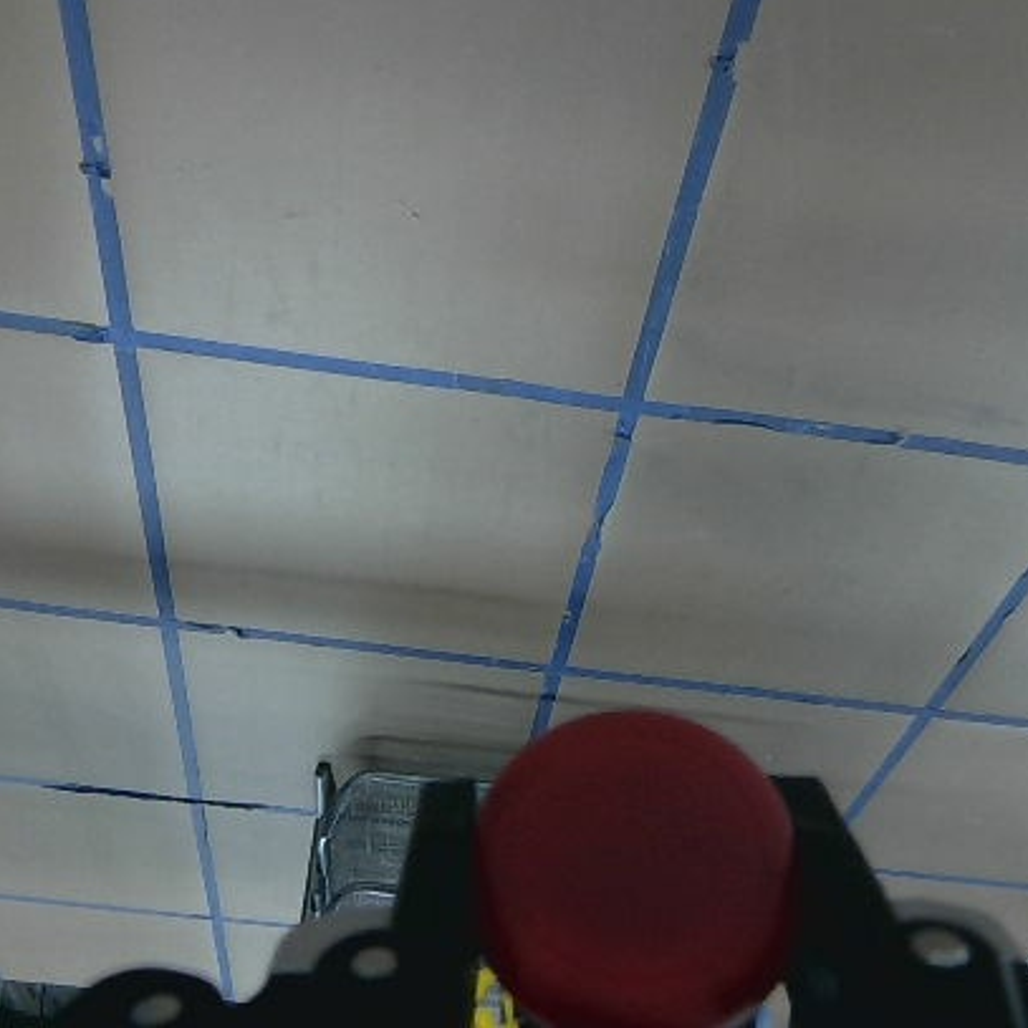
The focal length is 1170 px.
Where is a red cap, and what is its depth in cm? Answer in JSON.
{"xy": [635, 844], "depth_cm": 12.7}
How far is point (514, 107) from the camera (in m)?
0.445
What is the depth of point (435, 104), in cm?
44.6
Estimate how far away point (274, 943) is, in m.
1.086
